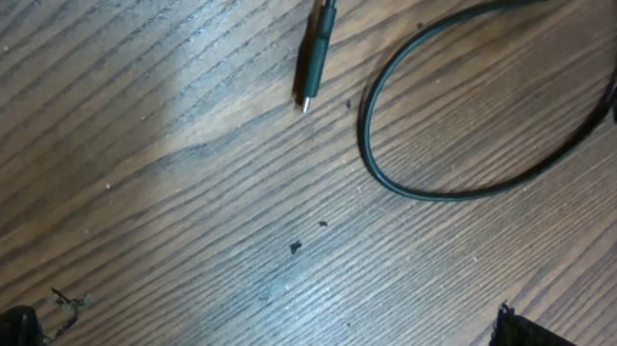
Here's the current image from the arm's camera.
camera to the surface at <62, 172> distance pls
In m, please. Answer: 0.165 meters
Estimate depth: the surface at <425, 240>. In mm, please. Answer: 226 millimeters
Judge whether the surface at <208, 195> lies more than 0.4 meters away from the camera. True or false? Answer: false
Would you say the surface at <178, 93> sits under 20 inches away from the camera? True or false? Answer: true
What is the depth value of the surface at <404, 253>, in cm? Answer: 22.4 centimeters
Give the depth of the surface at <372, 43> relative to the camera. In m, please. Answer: 0.196 meters
